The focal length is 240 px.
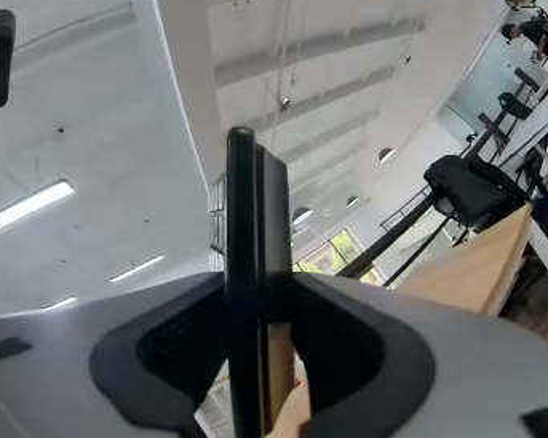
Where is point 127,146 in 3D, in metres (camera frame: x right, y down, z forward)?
(-1.985, -0.893, 2.819)

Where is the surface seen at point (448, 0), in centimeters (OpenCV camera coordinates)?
(388.2, -429.4, 314.2)

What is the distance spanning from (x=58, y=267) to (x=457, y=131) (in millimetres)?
10319

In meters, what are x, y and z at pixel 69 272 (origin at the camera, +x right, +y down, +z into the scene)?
(-4.566, 1.484, 4.627)

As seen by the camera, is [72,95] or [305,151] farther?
[305,151]

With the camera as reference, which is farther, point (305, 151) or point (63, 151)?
point (305, 151)

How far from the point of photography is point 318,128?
540.6cm

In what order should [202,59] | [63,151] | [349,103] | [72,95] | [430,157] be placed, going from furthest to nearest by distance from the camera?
[430,157], [349,103], [63,151], [72,95], [202,59]

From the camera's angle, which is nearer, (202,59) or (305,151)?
(202,59)

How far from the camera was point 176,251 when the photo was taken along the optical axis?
21.082 feet

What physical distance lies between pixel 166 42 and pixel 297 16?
2538 mm

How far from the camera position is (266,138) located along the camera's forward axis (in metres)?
4.490

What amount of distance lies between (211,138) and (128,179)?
2671 mm

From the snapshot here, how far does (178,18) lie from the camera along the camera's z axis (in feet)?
2.260

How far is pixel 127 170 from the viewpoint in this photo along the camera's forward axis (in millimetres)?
3191

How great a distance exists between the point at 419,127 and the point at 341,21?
4568 mm

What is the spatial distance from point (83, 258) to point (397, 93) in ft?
28.941

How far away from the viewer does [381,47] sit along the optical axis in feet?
12.978

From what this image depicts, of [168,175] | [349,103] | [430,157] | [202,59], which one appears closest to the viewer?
[202,59]

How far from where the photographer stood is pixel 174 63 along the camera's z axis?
0.866 m

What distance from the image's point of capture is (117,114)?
2306 mm

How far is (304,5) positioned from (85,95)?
2.823m

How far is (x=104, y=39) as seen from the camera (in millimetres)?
1381
